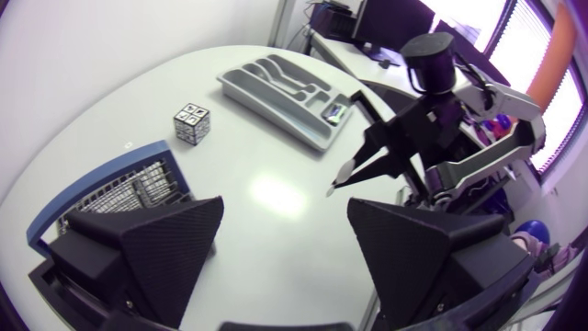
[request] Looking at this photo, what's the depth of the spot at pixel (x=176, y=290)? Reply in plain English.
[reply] Along the camera's viewing axis, the spot at pixel (x=176, y=290) is 58 mm out.
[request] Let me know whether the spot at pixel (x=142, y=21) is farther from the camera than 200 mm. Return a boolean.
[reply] true
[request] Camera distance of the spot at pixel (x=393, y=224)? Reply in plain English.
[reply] The camera depth at the spot at pixel (x=393, y=224) is 65 mm.
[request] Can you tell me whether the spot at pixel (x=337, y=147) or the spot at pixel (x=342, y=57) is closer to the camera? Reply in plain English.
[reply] Looking at the spot at pixel (x=337, y=147) and the spot at pixel (x=342, y=57), what sits nearer the lens is the spot at pixel (x=337, y=147).
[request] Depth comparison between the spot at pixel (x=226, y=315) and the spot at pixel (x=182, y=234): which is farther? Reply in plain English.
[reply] Measured from the camera, the farther of the spot at pixel (x=226, y=315) and the spot at pixel (x=182, y=234) is the spot at pixel (x=226, y=315).
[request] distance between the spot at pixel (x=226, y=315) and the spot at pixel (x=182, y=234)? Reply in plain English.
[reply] Taking depth into account, the spot at pixel (x=226, y=315) and the spot at pixel (x=182, y=234) are 289 mm apart.
